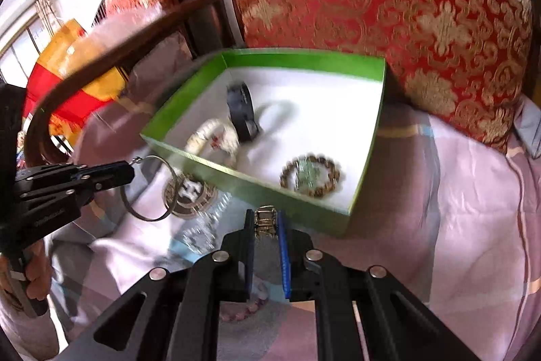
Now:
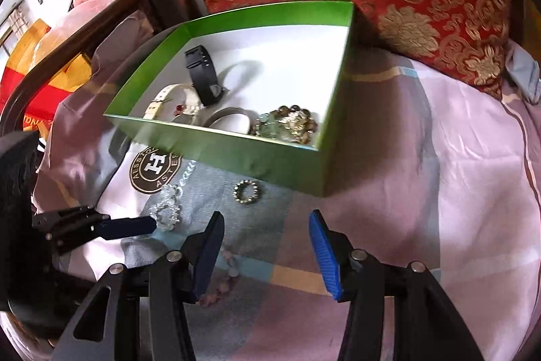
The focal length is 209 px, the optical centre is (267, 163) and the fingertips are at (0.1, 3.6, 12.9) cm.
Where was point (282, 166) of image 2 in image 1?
[313, 215]
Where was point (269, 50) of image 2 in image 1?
[306, 94]
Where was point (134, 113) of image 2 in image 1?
[171, 139]
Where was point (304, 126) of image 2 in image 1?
[331, 177]
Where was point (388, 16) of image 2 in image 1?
[415, 78]
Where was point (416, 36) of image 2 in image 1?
[437, 98]
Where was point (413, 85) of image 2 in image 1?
[428, 145]
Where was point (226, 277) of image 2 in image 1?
[256, 300]
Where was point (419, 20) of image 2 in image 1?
[441, 85]
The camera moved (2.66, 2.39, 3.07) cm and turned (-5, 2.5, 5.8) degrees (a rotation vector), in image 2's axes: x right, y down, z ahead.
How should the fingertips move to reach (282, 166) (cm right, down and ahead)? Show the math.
Same point in image 1: (313, 215)
Lens distortion: too large to triangulate
Estimated depth ≈ 13.7 cm
Right of the camera = (x - centre x) * depth / focal length = (282 - 267) * 13.7 / 209 = 1.0 cm
Down from the camera = (y - centre y) * depth / focal length = (166 - 163) * 13.7 / 209 = 0.2 cm
Offset = (right, down, depth) - fingertips = (1.0, 0.2, 13.7) - (0.1, 3.6, 12.9) = (0.9, -3.4, 0.8) cm
Would the fingertips close on that exact spot? no
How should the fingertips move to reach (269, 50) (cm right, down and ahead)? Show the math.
Same point in image 1: (306, 94)
Lens distortion: too large to triangulate
Estimated depth ≈ 27.5 cm
Right of the camera ≈ 0.3 cm
Down from the camera ≈ -16.4 cm
Offset = (right, down, depth) - fingertips = (0.3, -16.4, 27.5) - (0.1, 3.6, 12.9) = (0.2, -20.0, 14.6) cm
Would the fingertips close on that exact spot? no
